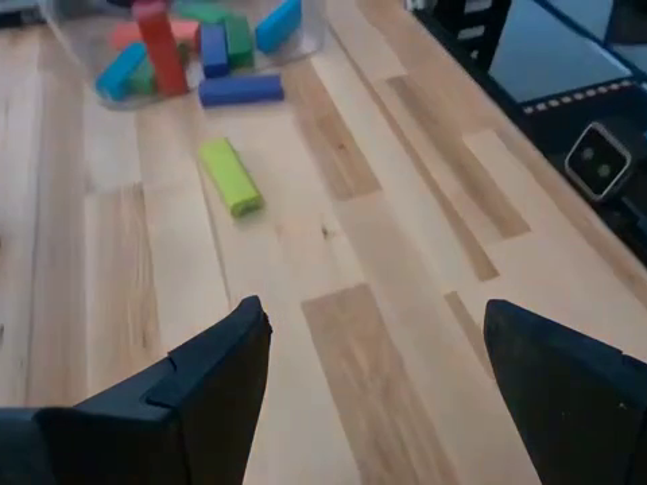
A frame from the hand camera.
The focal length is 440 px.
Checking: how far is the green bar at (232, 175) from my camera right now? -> 333 mm
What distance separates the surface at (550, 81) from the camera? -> 1750 mm
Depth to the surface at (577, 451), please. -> 70 mm
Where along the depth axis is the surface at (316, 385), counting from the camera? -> 250 mm
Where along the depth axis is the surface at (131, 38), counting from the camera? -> 454 mm
